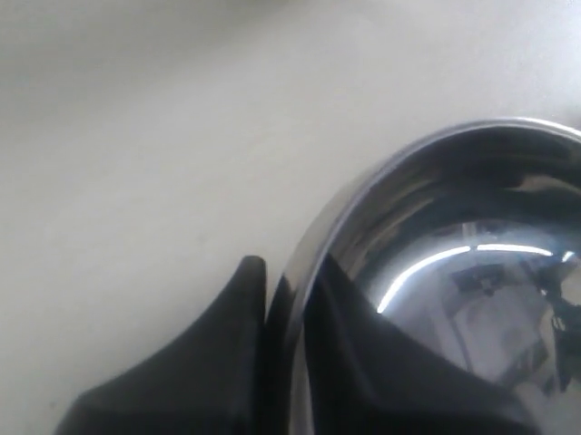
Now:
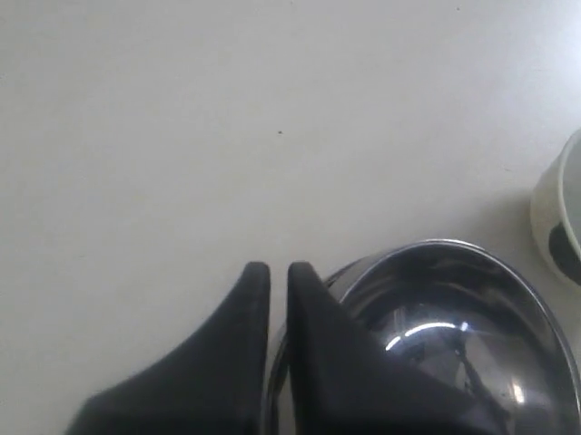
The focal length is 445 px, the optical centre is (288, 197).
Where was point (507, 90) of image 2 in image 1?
out of view
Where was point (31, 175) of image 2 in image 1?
out of view
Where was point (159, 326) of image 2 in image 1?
[77, 244]
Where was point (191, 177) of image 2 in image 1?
[149, 30]
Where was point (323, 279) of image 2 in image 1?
on the gripper
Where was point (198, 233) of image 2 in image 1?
[152, 113]
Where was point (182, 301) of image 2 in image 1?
[117, 210]
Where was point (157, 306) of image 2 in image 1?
[77, 214]
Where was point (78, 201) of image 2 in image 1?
out of view
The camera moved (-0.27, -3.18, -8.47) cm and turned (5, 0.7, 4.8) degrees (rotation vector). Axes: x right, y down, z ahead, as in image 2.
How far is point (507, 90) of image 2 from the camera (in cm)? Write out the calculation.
Same point in image 1: out of view, so can't triangulate
Depth by eye ≈ 32.6 cm
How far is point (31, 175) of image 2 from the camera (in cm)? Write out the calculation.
Same point in image 1: out of view, so can't triangulate
Depth by eye ≈ 24.3 cm
